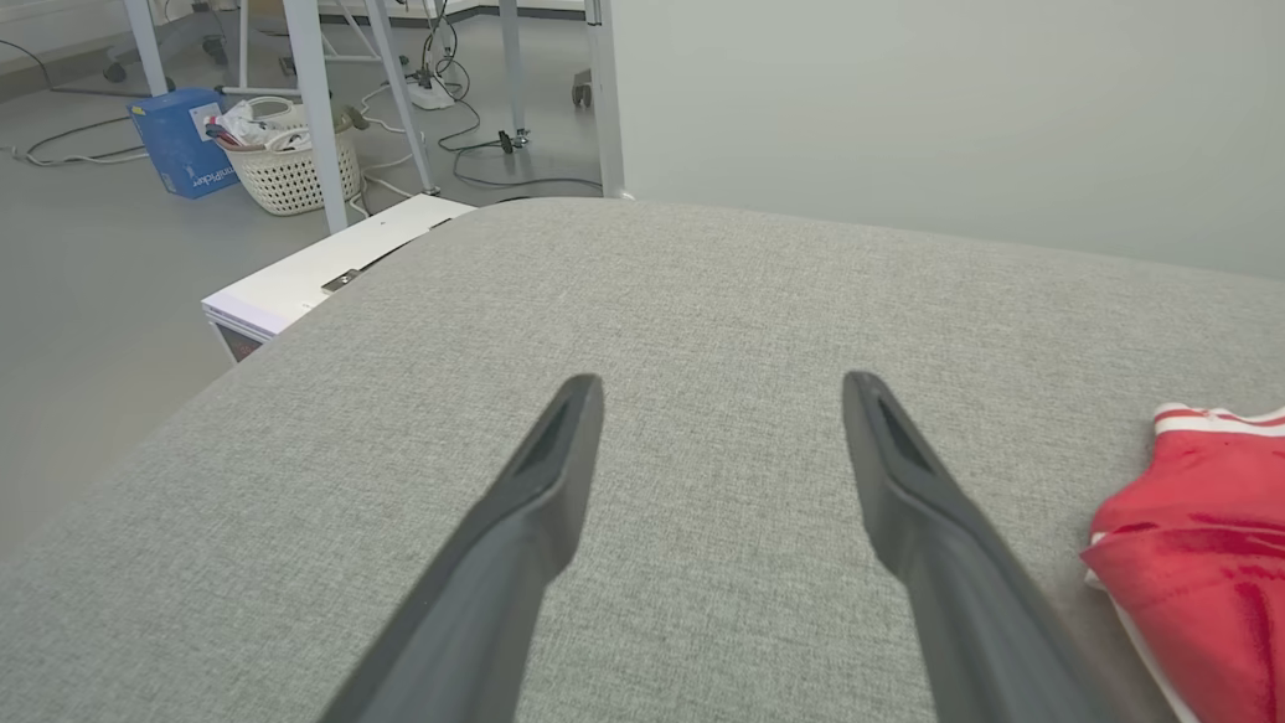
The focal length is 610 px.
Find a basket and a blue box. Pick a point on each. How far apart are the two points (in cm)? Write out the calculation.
Basket: pixel (277, 175), depth ≈ 114.1 cm
Blue box: pixel (182, 150), depth ≈ 120.3 cm
Gap across the image ≈ 25.9 cm
Depth gap = 120.3 - 114.1 = 6.2 cm
Straight-line distance = √(gap across the image² + depth gap²) = √(25.9² + 6.2²) = 26.6 cm
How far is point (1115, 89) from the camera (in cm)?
49.1
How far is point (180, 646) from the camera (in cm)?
17.6
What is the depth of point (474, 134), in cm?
158.7
